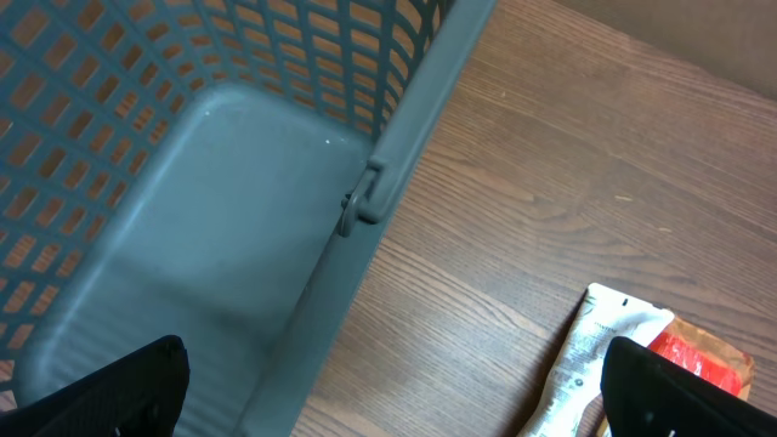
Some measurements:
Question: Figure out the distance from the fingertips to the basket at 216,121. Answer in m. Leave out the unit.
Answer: 0.402

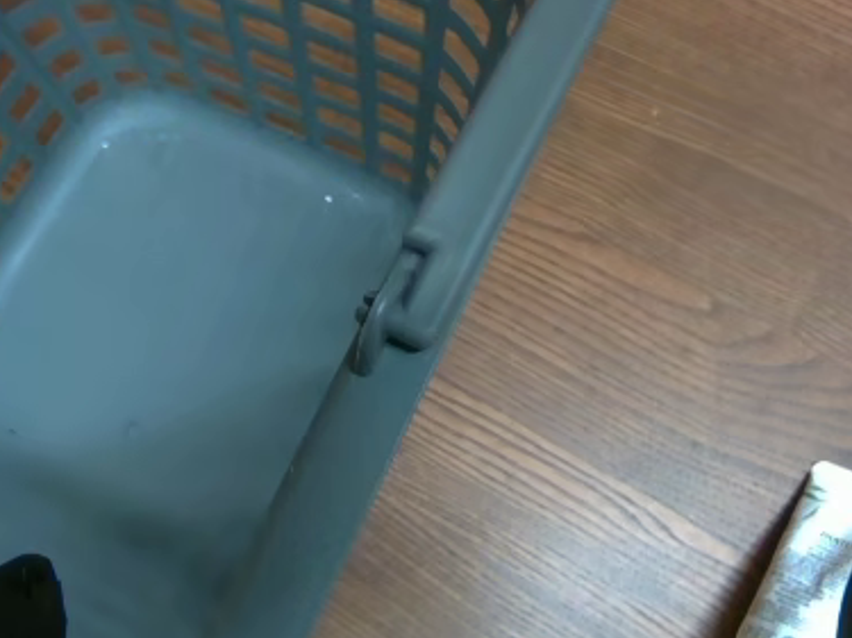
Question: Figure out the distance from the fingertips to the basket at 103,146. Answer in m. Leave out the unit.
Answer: 0.413

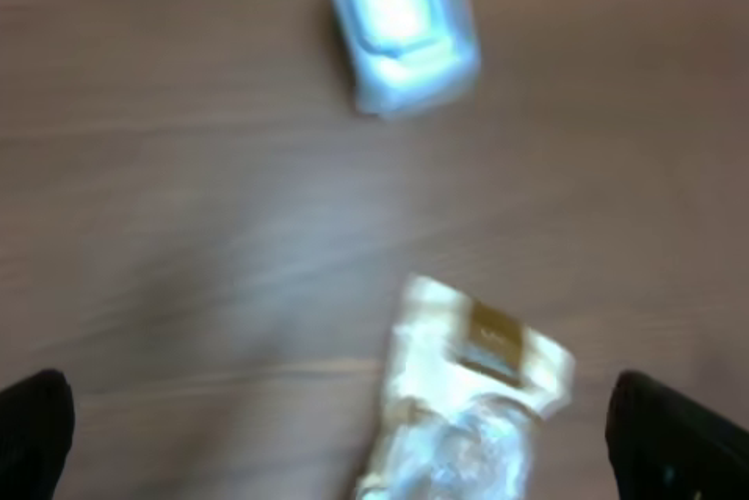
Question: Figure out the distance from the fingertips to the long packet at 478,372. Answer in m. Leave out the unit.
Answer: 0.388

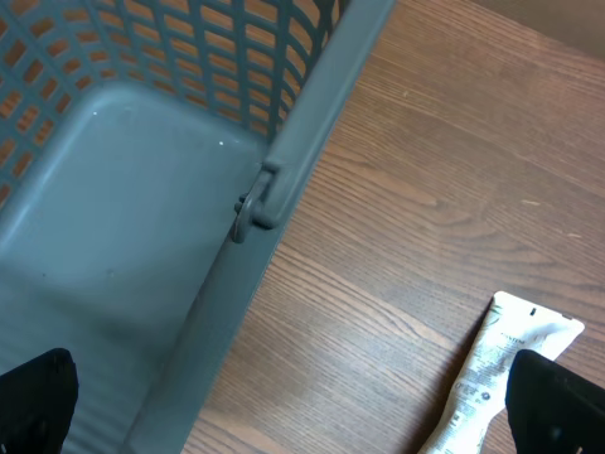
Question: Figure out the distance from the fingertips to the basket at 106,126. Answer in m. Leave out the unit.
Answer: 0.397

